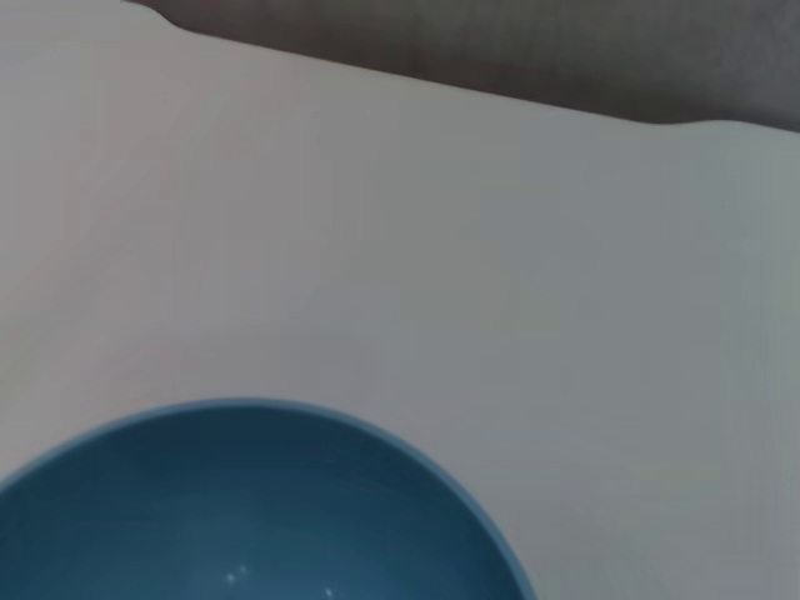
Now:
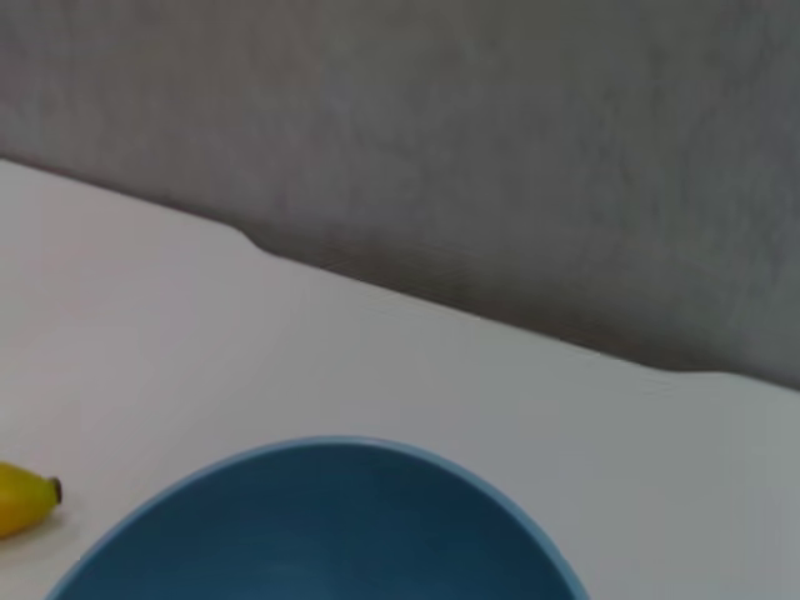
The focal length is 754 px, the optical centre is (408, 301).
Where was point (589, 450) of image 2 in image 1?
[569, 219]
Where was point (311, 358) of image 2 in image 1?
[244, 144]
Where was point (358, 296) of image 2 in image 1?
[296, 71]
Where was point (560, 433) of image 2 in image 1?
[536, 203]
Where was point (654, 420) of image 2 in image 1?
[643, 180]
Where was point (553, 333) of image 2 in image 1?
[526, 96]
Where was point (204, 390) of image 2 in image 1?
[119, 189]
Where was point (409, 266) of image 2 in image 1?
[354, 30]
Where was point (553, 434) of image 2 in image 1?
[528, 205]
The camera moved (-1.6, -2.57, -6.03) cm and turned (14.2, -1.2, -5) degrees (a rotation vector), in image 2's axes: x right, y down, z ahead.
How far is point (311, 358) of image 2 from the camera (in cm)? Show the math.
Match in image 1: (244, 144)
Lens distortion: small
With the camera's turn undone = (244, 144) rotated by (-14.2, 1.2, 5) degrees = (270, 321)
Shift in x = 270 − 311 = -41 px
Pixels from centre = 270 − 408 = -138 px
Depth = (focal length × move right − pixels from centre × move ahead) / shift = (754 × (-1.6) − (-138) × (-6.03)) / (-41) = (-1206.4 − 832.14) / (-41) = -2038.54 / (-41) = 49.7 cm
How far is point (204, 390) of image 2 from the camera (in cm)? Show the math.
Match in image 1: (119, 189)
Lens distortion: small
With the camera's turn undone = (119, 189) rotated by (-14.2, 1.2, 5) degrees = (142, 353)
Shift in x = 142 − 204 = -62 px
Pixels from centre = 142 − 408 = -266 px
Depth = (focal length × move right − pixels from centre × move ahead) / shift = (754 × (-1.6) − (-266) × (-6.03)) / (-62) = (-1206.4 − 1603.98) / (-62) = -2810.38 / (-62) = 45.3 cm
